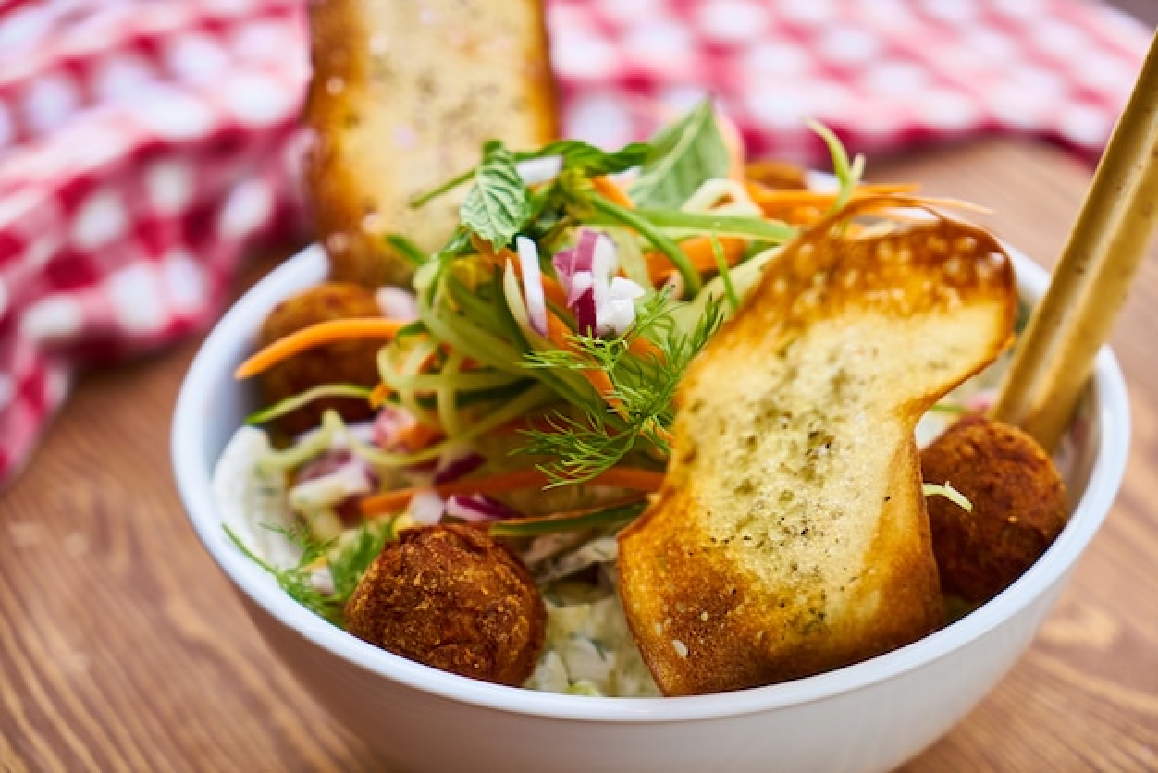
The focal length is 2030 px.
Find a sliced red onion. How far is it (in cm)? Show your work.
Location: (596, 285)
Opposite edges: (579, 232), (615, 333)
Apparent size = √((615 - 579)² + (333 - 232)²) = 107 px
Actual size ≈ 2.1 cm
Depth = focal length · actual size / apparent size = 2030 · 2.1 / 107 = 39.8 cm
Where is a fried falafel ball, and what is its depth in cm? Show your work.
Location: (452, 603)
Opposite edges: (363, 577), (544, 635)
Apparent size = √((544 - 363)² + (635 - 577)²) = 190 px
Actual size ≈ 3.5 cm
Depth = focal length · actual size / apparent size = 2030 · 3.5 / 190 = 37.4 cm
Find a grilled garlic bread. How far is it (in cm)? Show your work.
Location: (813, 459)
Opposite edges: (694, 692), (938, 219)
Apparent size = √((938 - 694)² + (692 - 219)²) = 532 px
Actual size ≈ 9.6 cm
Depth = focal length · actual size / apparent size = 2030 · 9.6 / 532 = 36.6 cm
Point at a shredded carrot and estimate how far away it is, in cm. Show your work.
Location: (507, 483)
Opposite edges: (359, 502), (663, 476)
Apparent size = √((663 - 359)² + (502 - 476)²) = 305 px
Actual size ≈ 6.2 cm
Depth = focal length · actual size / apparent size = 2030 · 6.2 / 305 = 41.3 cm
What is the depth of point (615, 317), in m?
0.378
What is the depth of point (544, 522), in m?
0.405
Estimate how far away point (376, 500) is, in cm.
43.2
